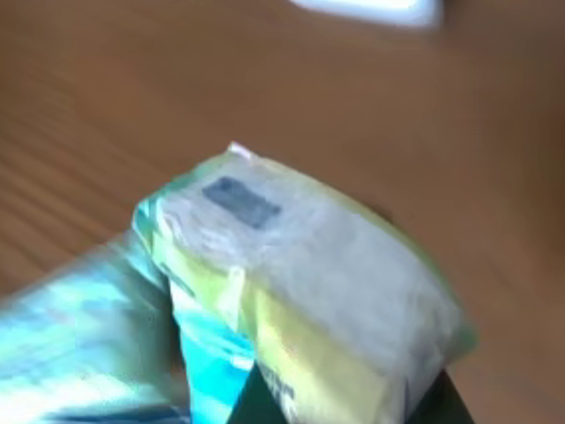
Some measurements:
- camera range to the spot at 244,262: 90 mm
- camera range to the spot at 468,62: 300 mm
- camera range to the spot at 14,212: 359 mm
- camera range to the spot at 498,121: 288 mm
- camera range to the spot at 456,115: 295 mm
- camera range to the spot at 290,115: 322 mm
